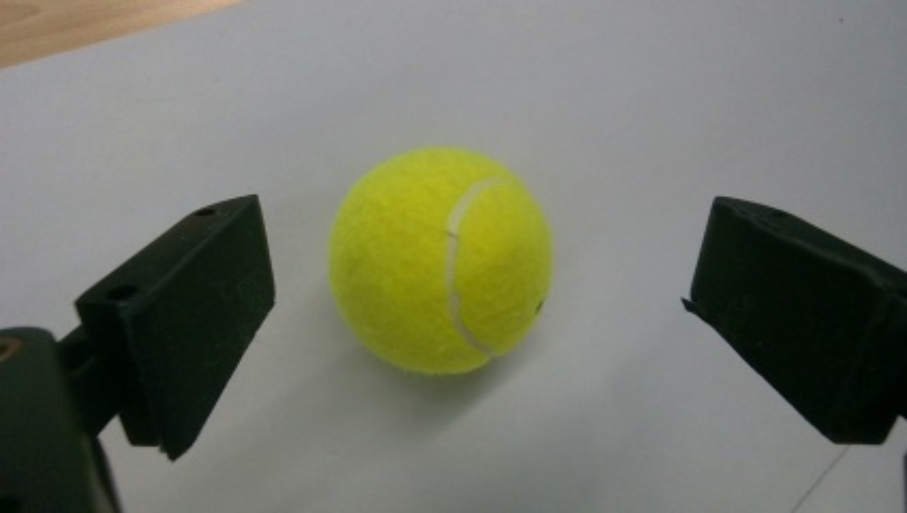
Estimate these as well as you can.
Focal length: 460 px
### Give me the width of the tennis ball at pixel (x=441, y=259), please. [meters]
Roughly 0.059 m.

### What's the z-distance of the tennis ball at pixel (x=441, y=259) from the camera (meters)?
Roughly 0.109 m.

